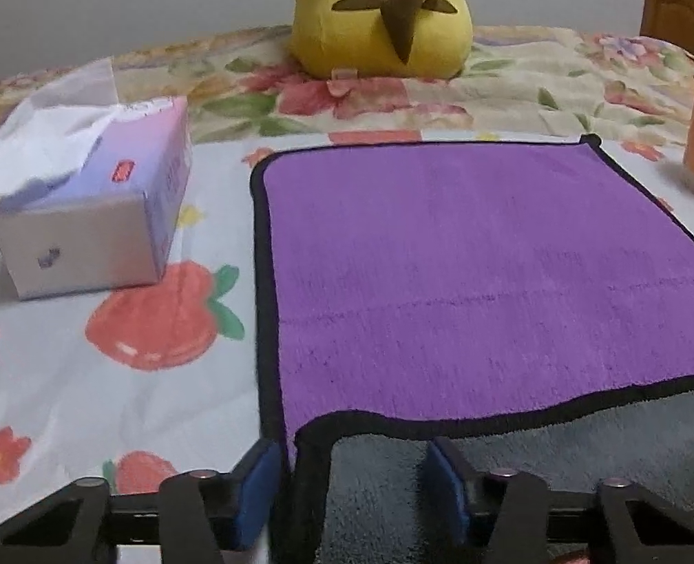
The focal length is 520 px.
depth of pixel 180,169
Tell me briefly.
I'd say 12.3 inches.
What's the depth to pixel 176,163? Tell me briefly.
That's 11.8 inches.
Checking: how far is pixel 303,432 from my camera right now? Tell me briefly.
It's 5.6 inches away.
